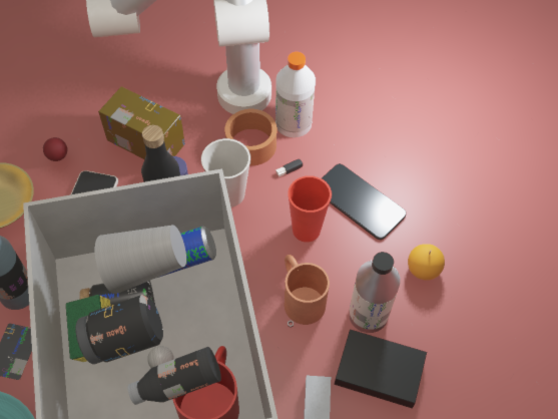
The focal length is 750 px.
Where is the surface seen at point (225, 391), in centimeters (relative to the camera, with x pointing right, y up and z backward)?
(-8.1, -27.7, -113.1)

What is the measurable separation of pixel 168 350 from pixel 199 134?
441mm

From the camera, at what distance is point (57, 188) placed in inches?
52.43

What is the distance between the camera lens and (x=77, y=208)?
114.6 centimetres

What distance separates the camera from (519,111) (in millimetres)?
1438

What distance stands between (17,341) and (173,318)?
24.7 cm

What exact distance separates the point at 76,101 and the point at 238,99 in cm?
31.4

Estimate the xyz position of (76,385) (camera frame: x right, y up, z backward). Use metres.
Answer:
(-0.310, -0.269, -1.138)

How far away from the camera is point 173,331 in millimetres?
1187

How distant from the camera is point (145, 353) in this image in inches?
45.93

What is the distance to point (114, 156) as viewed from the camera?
1.370 metres

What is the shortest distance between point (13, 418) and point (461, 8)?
116.8cm

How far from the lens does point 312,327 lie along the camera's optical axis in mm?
1197

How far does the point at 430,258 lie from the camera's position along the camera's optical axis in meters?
1.204

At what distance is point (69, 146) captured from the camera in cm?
138.1

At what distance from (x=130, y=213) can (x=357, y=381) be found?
1.439 feet

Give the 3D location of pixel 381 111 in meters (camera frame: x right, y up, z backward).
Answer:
(0.194, 0.185, -1.434)
